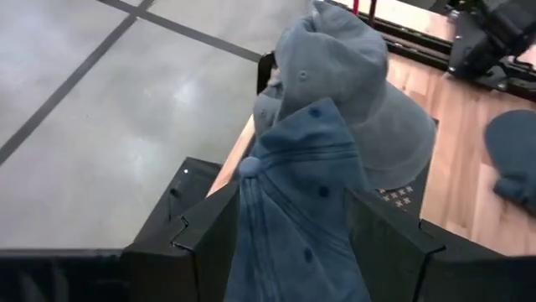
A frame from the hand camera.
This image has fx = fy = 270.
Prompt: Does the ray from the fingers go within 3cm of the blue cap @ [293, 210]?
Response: No

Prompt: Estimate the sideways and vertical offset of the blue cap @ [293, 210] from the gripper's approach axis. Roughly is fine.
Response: Move the gripper 1cm to the right and 5cm down.

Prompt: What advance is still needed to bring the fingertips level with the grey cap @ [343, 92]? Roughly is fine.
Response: 15cm ahead.

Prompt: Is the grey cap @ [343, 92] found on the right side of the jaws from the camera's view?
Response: Yes

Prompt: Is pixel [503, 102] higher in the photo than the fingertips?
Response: Yes.

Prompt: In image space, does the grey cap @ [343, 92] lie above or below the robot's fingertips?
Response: The grey cap @ [343, 92] appears above the robot's fingertips in the photo.

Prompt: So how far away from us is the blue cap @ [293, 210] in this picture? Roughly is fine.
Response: About 19cm.

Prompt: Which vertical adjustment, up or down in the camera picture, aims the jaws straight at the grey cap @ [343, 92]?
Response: In the picture, up.

